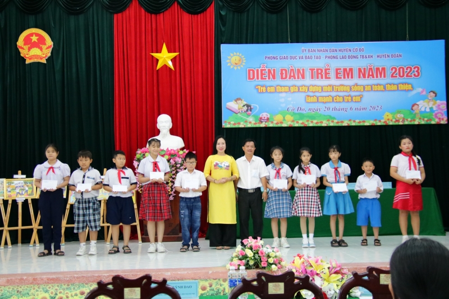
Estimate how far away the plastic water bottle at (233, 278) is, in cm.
305.1
